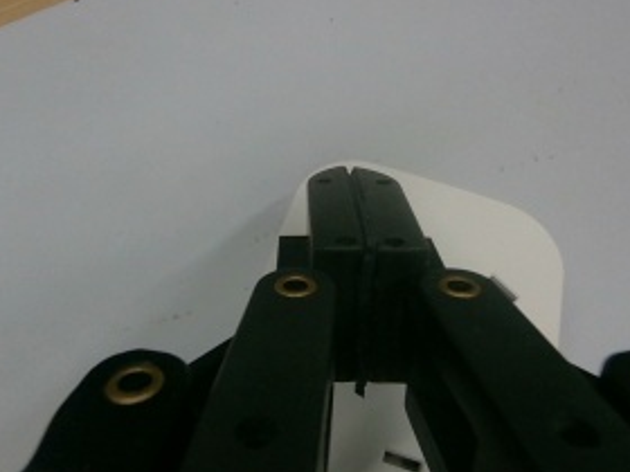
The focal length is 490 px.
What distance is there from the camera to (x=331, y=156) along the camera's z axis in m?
0.168

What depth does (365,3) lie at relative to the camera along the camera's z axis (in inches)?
8.14

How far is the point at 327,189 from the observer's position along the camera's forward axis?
101 millimetres

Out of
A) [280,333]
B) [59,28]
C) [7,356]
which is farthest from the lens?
[59,28]

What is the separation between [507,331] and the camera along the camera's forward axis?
0.216 ft

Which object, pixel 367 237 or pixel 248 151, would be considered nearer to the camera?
pixel 367 237

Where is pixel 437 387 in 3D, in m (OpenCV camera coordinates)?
(0.018, 0.022, 0.070)

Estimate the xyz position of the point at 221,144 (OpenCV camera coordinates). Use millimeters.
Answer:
(-32, -31, 166)

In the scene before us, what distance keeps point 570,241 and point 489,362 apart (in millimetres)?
117

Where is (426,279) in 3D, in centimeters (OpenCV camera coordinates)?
(1.8, 0.7, 7.7)

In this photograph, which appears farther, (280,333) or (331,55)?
(331,55)

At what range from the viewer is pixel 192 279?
14.2 cm

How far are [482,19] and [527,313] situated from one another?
5.83 inches

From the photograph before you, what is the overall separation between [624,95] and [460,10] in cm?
7.5

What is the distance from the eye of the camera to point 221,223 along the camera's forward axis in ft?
0.495

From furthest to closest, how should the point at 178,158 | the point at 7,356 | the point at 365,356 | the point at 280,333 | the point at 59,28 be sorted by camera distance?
1. the point at 59,28
2. the point at 178,158
3. the point at 7,356
4. the point at 365,356
5. the point at 280,333

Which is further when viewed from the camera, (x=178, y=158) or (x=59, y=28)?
(x=59, y=28)

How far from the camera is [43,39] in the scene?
0.183 metres

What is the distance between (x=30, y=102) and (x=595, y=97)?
0.689 ft

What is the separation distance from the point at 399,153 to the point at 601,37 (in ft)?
0.380

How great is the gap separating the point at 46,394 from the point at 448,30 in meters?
0.194

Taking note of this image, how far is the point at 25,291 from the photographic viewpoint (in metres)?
0.136

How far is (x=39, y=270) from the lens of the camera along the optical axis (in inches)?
5.49
